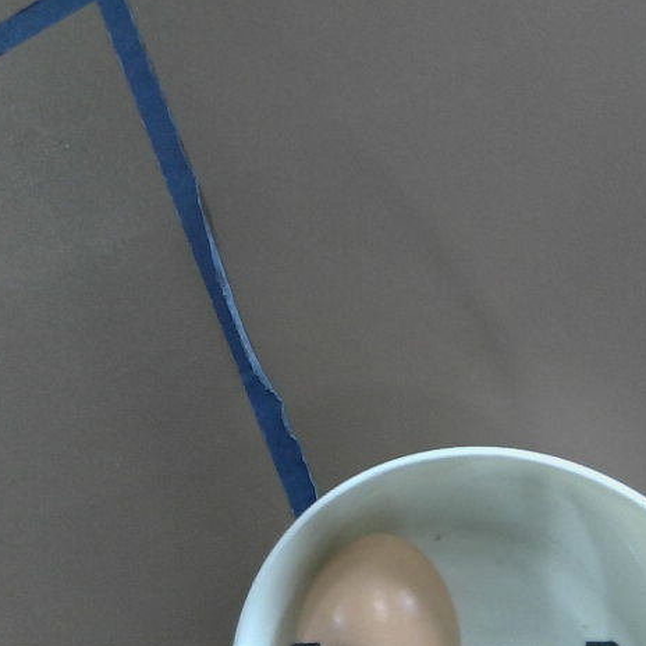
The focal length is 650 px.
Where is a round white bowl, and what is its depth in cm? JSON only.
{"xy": [556, 558], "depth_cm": 18.5}
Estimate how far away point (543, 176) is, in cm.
18.6
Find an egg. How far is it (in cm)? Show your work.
Location: (376, 597)
Edge pixels: (306, 593), (448, 593)
Size in pixels = 448 - 306 = 142 px
Real size ≈ 3.7 cm
Distance from the camera = focal length × real size / size in pixels = 650 × 3.7 / 142 = 16.9 cm
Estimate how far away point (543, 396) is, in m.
0.187
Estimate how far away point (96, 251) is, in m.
0.214
